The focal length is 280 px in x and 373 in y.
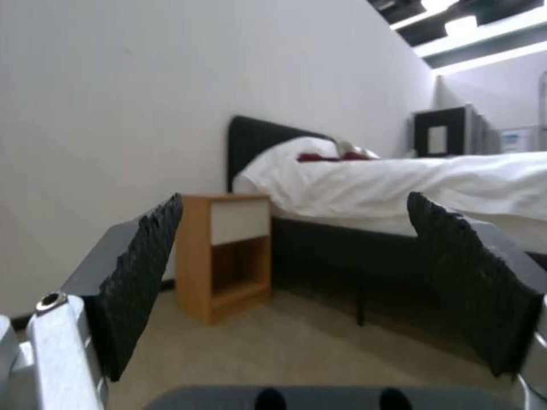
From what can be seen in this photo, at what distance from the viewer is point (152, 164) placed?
1535mm

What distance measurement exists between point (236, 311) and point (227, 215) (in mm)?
363

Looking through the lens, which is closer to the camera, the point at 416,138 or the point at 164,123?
the point at 164,123

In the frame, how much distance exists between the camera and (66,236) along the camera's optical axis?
126.0 centimetres

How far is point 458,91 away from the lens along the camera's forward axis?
425.7cm

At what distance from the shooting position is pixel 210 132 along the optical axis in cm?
177.8

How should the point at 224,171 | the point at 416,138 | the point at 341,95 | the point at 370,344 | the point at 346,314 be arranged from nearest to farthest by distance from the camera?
the point at 370,344, the point at 346,314, the point at 224,171, the point at 341,95, the point at 416,138

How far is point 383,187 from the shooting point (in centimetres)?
112.6

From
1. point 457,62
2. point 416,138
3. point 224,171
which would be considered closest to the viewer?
point 224,171

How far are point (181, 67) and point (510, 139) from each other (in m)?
4.270

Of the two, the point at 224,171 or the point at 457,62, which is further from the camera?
the point at 457,62

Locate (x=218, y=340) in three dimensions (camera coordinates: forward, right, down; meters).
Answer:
(1.117, -0.225, 0.408)

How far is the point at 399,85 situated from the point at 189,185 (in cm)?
311.0

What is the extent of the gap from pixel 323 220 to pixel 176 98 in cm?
99.9

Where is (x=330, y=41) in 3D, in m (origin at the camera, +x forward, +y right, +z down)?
(2.582, 0.523, -1.147)

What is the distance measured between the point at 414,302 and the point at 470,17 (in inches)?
224.37

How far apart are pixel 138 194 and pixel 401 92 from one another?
3449mm

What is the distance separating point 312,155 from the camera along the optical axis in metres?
1.644

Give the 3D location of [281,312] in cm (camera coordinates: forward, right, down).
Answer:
(137.3, 3.3, 39.6)

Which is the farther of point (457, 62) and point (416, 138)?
point (457, 62)

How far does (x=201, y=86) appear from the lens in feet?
5.650

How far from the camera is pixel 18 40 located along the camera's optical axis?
1.134 m

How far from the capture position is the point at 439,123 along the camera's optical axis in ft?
11.522
